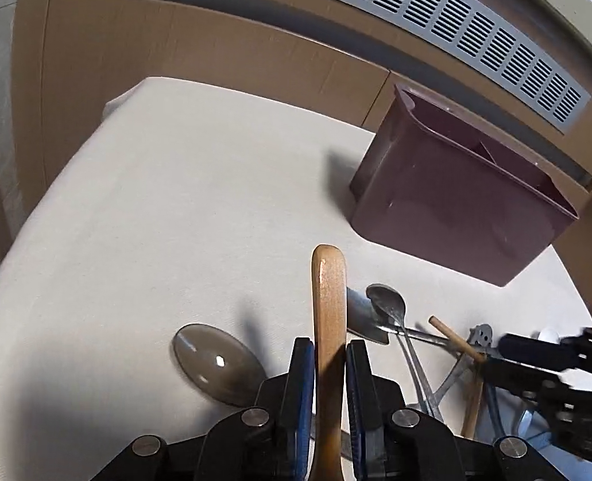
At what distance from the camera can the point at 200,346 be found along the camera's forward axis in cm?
15.4

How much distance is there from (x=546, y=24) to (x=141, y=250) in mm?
502

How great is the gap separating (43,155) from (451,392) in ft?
1.939

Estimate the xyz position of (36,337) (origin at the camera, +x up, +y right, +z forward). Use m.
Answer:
(-0.046, -0.131, 0.136)

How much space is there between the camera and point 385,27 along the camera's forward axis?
33.6 centimetres

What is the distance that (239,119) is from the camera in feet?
1.128

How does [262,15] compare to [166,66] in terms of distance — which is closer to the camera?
[262,15]

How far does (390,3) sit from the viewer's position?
1.030ft

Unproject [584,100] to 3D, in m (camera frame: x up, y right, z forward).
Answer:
(0.215, 0.416, 0.360)

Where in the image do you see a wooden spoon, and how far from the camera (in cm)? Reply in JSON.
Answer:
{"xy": [326, 419], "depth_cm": 11.0}

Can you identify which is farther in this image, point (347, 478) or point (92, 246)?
point (92, 246)

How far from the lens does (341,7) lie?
322 mm

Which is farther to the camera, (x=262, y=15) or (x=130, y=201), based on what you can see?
(x=262, y=15)

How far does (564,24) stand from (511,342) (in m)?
0.405

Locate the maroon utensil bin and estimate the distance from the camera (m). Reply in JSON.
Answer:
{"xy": [458, 201], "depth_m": 0.242}

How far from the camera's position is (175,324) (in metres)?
0.173

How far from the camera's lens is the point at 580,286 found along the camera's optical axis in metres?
0.657

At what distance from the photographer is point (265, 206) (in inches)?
10.39

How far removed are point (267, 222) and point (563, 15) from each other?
425 millimetres

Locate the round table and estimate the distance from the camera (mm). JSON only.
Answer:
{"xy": [165, 212], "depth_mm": 225}
